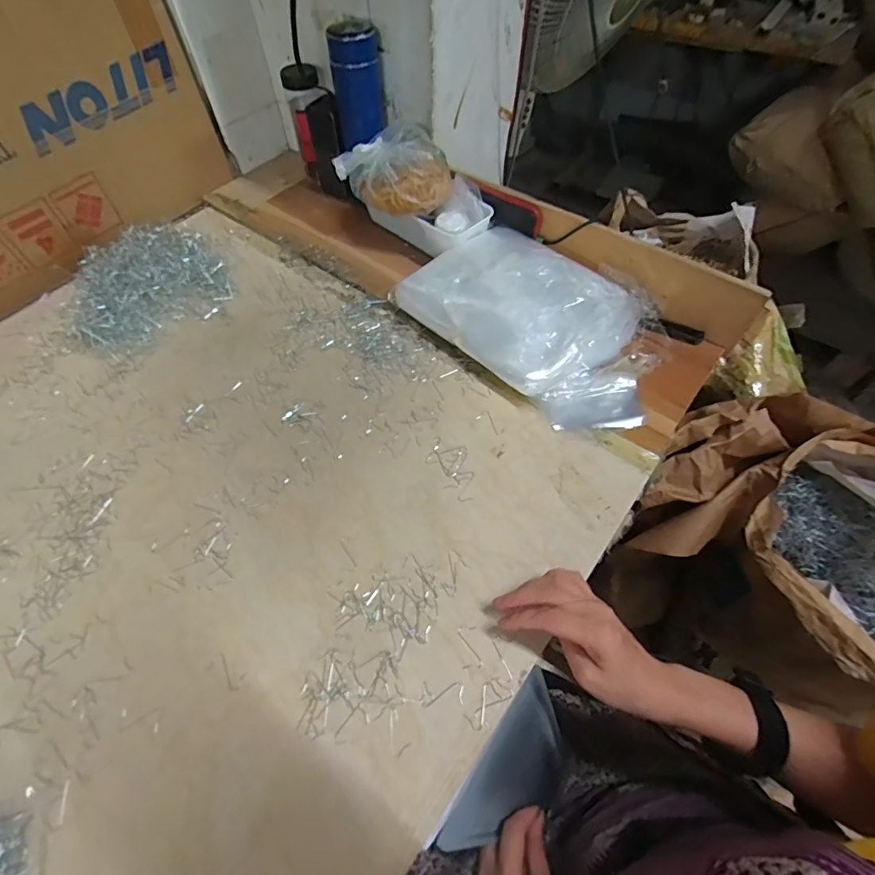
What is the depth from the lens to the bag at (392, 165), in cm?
61.9
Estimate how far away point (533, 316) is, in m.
0.54
